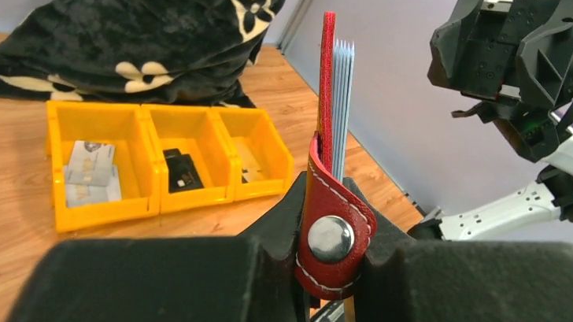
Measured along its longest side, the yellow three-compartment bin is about 360 mm.
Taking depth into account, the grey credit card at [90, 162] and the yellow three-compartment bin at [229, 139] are 209 mm apart.
